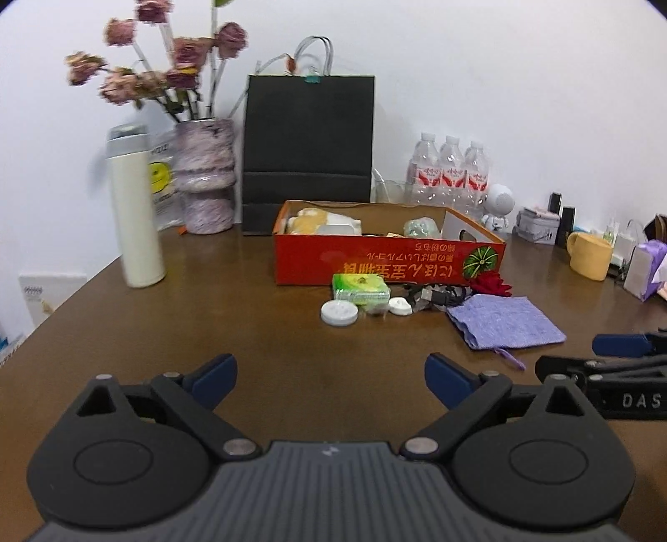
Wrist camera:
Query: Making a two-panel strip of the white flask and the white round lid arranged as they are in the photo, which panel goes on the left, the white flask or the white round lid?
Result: the white flask
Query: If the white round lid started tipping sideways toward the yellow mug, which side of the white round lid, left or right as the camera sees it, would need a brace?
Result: right
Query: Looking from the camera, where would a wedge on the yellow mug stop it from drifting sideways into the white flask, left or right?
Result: left
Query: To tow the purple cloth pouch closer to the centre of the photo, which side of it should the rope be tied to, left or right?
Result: left
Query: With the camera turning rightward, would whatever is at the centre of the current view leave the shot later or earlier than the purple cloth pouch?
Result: earlier
